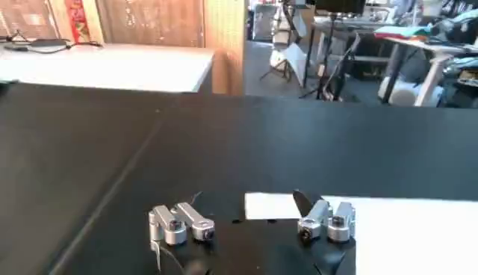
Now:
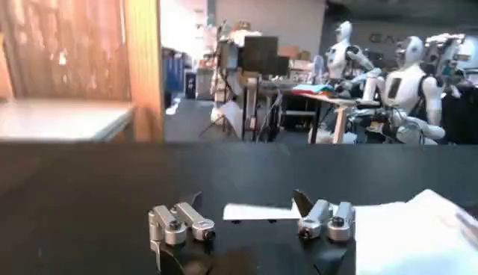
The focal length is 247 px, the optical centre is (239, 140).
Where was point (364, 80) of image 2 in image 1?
[472, 18]
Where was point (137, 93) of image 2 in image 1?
[211, 36]
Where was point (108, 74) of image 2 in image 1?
[184, 17]
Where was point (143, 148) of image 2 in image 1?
[246, 105]
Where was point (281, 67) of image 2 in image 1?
[356, 3]
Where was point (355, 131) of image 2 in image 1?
[443, 83]
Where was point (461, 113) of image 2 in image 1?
out of view
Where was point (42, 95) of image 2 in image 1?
[126, 40]
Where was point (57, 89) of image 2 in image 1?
[138, 33]
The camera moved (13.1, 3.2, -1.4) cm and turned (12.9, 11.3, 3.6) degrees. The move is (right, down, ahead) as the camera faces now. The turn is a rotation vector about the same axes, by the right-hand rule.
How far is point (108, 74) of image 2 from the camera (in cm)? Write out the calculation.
Same point in image 1: (184, 17)
Lens distortion: small
Without the rotation = (184, 17) rotated by (-12.9, -11.3, -3.6) degrees = (131, 80)
Disparity in x = 131 - 108 = 23 px
Pixels from centre = 131 - 239 = -108 px
Depth = (focal length · move right - pixels from centre · move ahead) / disparity = (247 · 13.1 - (-108) · (-1.4)) / 23 = (3235.7 - 151.2) / 23 = 3084.5 / 23 = 134.1 cm
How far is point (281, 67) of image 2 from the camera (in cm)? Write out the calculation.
Same point in image 1: (356, 3)
Lens distortion: small
Without the rotation = (356, 3) rotated by (-12.9, -11.3, -3.6) degrees = (288, 70)
Disparity in x = 288 - 281 = 7 px, too small to triangulate
Estimated depth ≈ 414.6 cm
